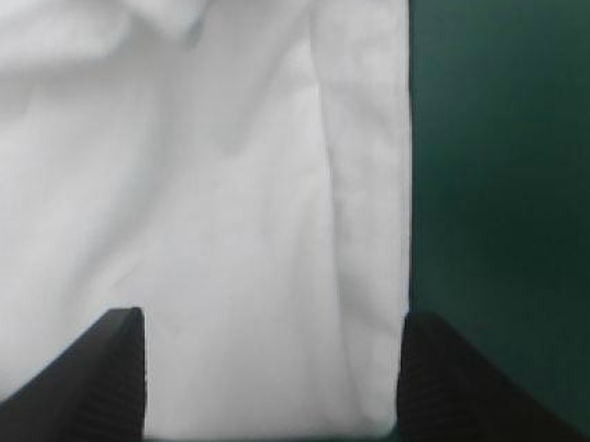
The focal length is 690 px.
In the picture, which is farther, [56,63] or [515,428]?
[56,63]

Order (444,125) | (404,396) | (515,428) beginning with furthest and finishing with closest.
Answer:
(444,125) → (404,396) → (515,428)

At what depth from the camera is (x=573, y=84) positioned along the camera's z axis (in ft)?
0.499

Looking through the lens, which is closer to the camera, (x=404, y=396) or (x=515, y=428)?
(x=515, y=428)

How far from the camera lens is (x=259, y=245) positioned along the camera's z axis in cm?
18.3

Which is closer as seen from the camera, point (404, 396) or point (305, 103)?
point (404, 396)

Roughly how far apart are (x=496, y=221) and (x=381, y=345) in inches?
1.62

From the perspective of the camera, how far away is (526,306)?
0.166m

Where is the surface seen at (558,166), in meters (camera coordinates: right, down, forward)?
(0.059, -0.012, 0.157)

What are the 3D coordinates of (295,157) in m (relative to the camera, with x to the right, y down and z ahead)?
(0.000, -0.016, 0.176)

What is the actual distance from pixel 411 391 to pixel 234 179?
0.284 feet

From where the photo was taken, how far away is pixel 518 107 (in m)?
0.157

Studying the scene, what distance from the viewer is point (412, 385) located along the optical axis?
11.4 centimetres

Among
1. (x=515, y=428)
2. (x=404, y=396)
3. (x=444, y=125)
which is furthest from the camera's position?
(x=444, y=125)

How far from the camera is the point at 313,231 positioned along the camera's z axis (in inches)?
6.91

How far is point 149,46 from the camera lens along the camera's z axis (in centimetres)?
17.9

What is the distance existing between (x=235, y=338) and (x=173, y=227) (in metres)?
0.035

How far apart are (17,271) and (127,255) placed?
0.127 feet

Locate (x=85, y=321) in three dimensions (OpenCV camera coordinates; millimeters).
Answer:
(-63, 30, 207)

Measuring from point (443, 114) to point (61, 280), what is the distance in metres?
0.121

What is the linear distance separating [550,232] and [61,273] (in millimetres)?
136

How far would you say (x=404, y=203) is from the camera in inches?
6.59

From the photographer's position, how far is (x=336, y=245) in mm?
174
